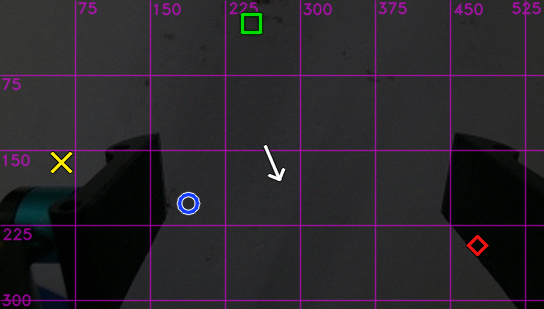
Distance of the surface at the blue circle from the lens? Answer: 23.2 centimetres
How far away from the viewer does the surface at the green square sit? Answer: 22.5 centimetres
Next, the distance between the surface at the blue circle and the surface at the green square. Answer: 11.6 centimetres
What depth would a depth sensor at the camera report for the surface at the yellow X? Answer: 24.5 centimetres
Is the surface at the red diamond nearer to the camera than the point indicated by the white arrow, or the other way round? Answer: The surface at the red diamond
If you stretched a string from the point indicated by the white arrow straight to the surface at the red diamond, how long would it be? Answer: 14.6 centimetres
